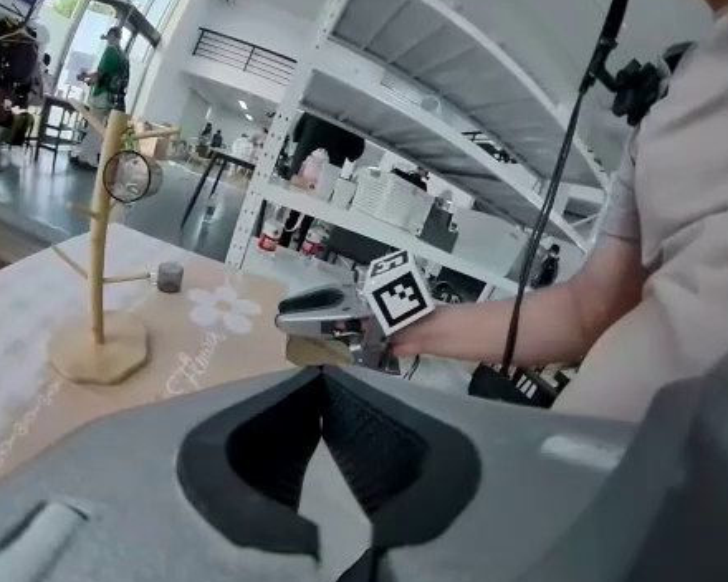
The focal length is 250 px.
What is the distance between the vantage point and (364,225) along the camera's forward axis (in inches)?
32.82

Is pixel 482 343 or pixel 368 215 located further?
pixel 368 215

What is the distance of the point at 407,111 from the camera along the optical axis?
656 mm

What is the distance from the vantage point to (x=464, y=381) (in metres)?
1.867

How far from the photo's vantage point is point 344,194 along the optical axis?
0.850 m

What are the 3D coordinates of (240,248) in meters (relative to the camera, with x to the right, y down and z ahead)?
(-0.390, -0.126, 0.723)

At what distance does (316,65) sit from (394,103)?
0.261m

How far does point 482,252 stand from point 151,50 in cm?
701.1

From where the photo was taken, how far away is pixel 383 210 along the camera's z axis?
1.080 metres

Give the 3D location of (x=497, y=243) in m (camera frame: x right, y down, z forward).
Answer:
(0.635, -0.205, 1.125)

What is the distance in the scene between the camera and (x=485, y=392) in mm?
1366

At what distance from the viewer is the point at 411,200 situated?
1.130 metres

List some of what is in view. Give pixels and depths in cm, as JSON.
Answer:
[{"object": "tree", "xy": [100, 265], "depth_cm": 21.4}]

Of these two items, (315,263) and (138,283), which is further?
(315,263)

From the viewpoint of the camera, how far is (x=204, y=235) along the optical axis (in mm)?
2001

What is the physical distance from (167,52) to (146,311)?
6.755 meters

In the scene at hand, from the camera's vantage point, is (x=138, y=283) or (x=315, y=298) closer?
(x=315, y=298)

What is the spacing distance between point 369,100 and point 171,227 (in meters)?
2.126
